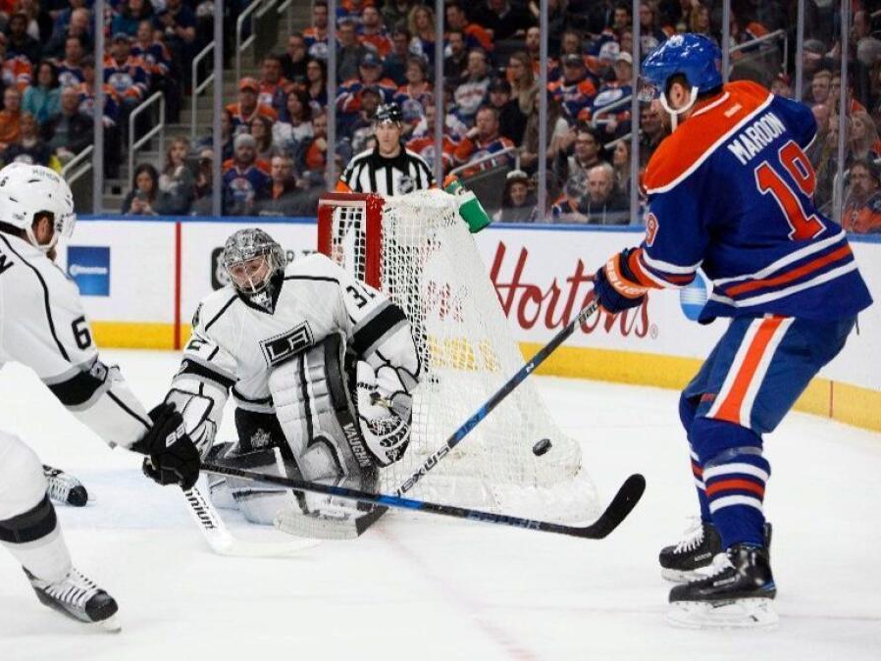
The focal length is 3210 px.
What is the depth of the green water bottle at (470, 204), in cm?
940.4
